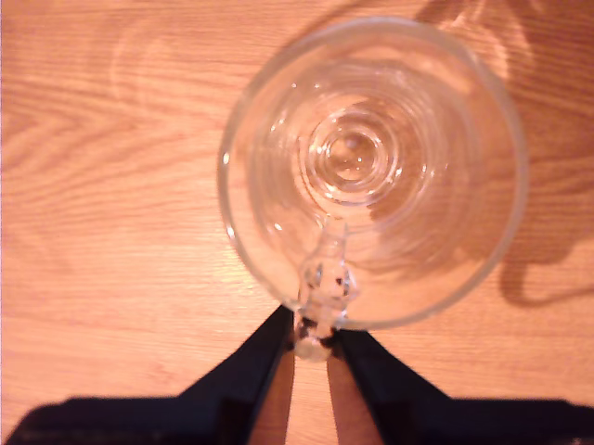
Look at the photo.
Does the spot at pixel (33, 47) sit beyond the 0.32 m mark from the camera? no
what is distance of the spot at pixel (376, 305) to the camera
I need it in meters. roughly 0.213 m
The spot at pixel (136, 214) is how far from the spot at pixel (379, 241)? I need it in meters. roughly 0.127 m
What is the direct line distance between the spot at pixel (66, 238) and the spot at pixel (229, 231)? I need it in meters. roughly 0.094 m
